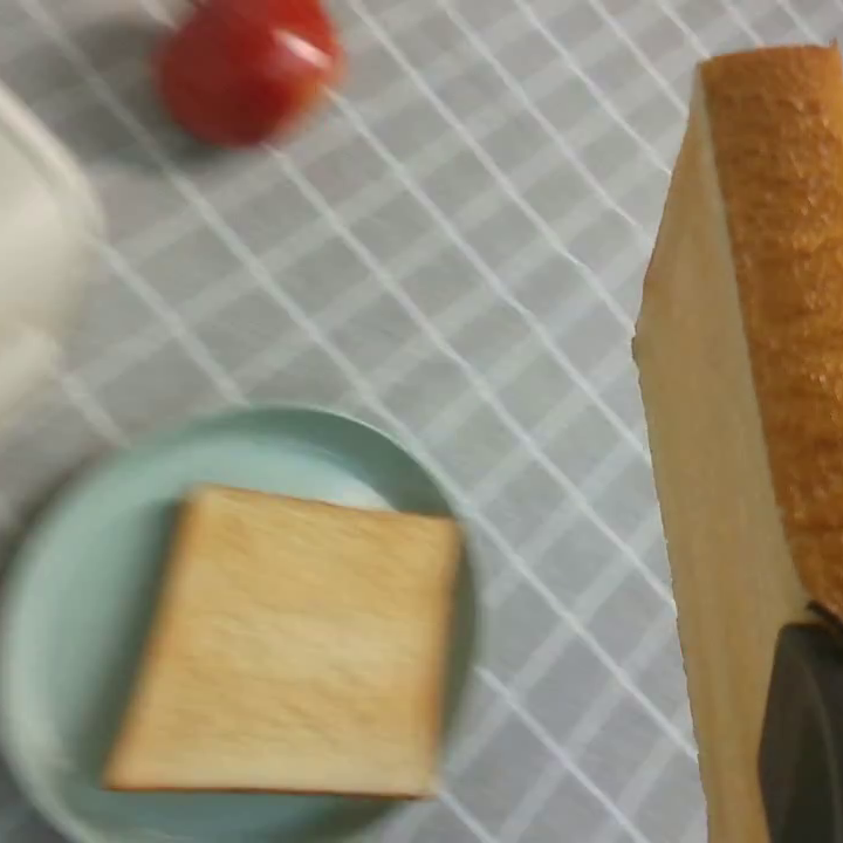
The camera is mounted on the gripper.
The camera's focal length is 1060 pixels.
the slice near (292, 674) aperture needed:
113 millimetres.
